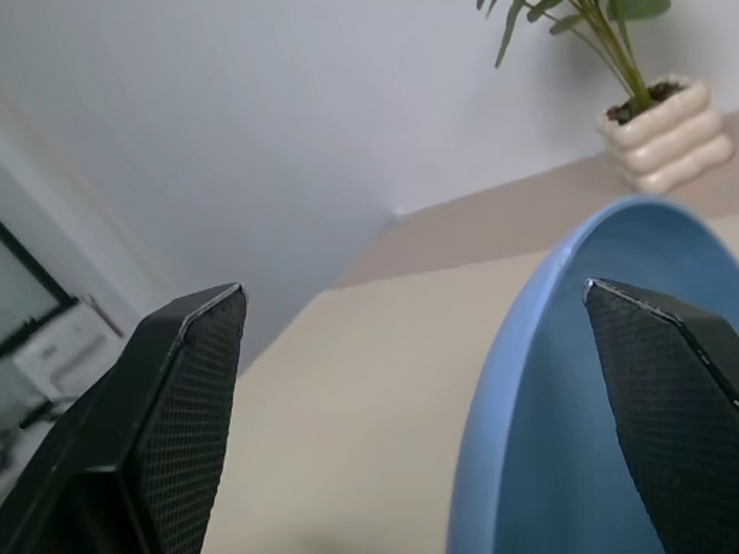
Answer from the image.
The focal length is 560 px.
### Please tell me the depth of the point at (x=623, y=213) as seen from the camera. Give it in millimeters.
It's 144 millimeters away.

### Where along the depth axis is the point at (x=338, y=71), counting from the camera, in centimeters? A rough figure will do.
Somewhere near 81 centimeters.

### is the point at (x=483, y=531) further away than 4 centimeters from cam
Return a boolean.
True

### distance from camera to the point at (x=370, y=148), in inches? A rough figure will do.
Roughly 34 inches.

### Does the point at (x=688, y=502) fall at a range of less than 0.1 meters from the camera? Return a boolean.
True

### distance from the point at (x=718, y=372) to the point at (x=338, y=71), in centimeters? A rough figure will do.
They're about 81 centimeters apart.

